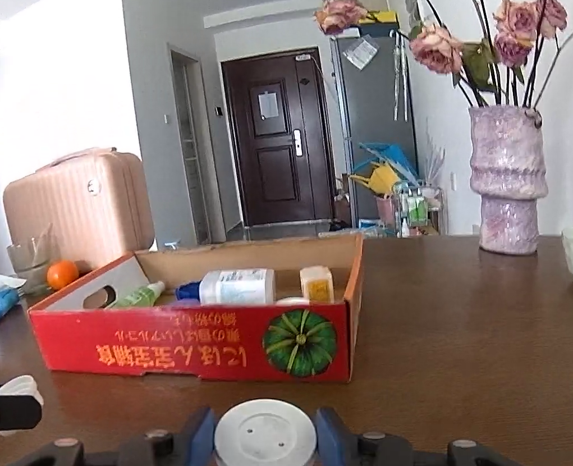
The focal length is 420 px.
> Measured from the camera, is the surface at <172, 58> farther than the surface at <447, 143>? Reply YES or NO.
YES
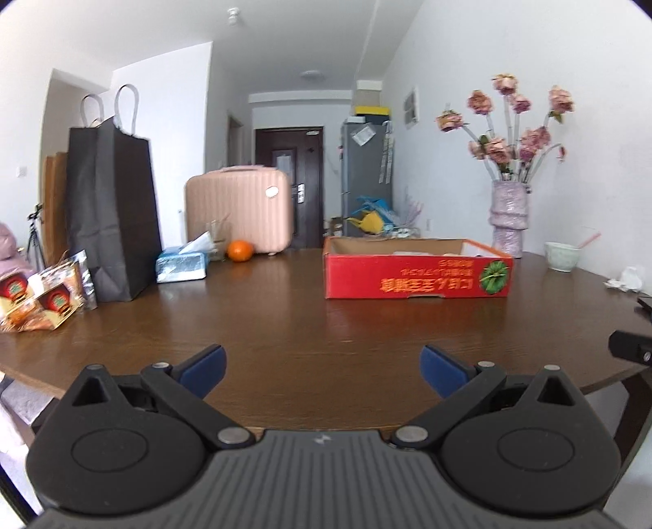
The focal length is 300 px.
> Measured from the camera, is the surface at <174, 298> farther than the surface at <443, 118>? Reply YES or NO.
NO
